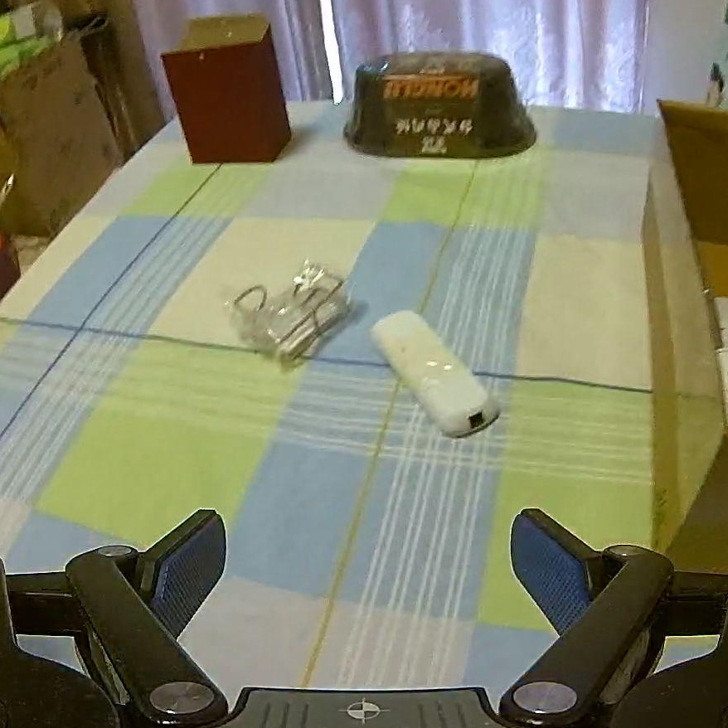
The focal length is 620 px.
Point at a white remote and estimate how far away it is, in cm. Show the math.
Pixel: (448, 393)
Edges: (411, 391), (453, 356)
Size in pixels = √((453 − 411)² + (391 − 356)²) = 55 px
Actual size ≈ 3.6 cm
Distance from the camera = focal length × actual size ÷ size in pixels = 620 × 3.6 ÷ 55 = 40.6 cm
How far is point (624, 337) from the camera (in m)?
0.42
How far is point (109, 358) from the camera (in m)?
0.47
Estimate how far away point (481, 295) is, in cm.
46.5
